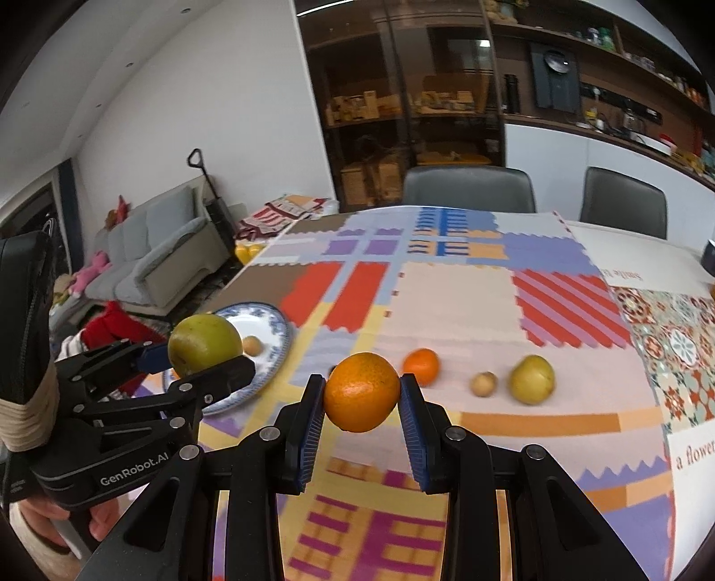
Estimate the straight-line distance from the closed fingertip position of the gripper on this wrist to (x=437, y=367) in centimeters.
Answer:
16.1

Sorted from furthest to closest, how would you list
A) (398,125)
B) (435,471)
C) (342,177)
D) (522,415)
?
(342,177) > (398,125) > (522,415) > (435,471)

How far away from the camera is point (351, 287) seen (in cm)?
44.9

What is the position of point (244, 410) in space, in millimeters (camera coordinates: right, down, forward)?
(-140, 121, 292)

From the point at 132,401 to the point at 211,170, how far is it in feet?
7.387

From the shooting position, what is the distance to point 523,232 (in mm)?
516

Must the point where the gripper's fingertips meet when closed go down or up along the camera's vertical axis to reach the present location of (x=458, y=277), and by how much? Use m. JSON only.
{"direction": "up", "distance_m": 0.085}

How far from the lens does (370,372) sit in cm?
10.6

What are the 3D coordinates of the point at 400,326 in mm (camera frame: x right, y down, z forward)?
(50, 24, 360)

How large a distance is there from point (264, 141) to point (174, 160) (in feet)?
3.319

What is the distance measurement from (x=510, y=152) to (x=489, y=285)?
0.850 m

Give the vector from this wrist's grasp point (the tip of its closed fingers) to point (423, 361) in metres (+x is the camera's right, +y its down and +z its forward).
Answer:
(0.061, 0.017, 0.140)

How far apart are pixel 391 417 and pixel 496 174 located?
669 millimetres

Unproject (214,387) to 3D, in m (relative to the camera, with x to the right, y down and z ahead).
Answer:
(-0.076, 0.041, 0.124)

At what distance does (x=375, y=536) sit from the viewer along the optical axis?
0.559 ft

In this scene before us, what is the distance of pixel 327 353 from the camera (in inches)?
13.58

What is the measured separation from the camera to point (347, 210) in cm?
142.0

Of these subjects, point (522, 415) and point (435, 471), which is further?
point (522, 415)

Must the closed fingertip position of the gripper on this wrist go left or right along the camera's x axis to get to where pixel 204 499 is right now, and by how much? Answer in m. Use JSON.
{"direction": "left", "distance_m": 0.042}

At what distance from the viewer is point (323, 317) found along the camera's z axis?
402 millimetres

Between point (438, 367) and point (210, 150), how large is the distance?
2.214 metres

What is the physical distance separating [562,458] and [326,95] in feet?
4.981

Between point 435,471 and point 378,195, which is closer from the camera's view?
point 435,471

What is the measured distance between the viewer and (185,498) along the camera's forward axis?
42 mm

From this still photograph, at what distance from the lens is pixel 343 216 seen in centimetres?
72.5

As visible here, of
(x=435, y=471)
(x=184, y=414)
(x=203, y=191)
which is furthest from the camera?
(x=203, y=191)

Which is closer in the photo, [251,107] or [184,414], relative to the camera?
[184,414]
